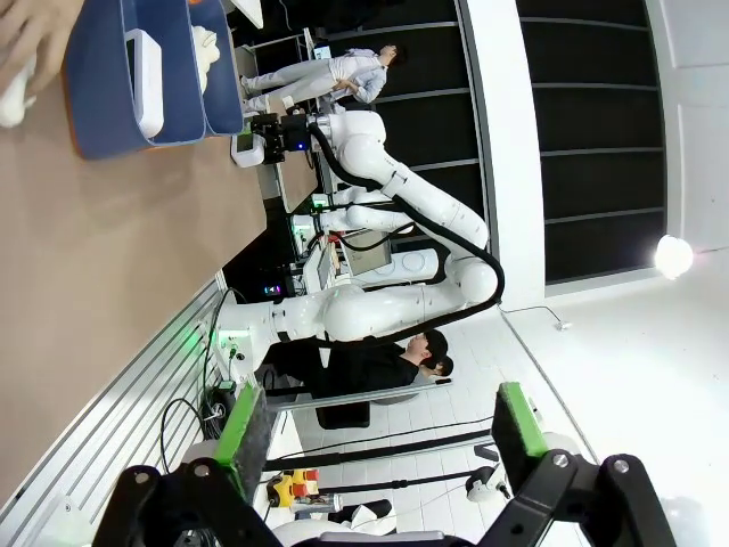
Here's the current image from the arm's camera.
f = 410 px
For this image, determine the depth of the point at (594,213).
Approx. 3.97 meters.
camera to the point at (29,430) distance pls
Approx. 0.25 meters.
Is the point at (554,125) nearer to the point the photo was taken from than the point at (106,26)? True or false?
False.
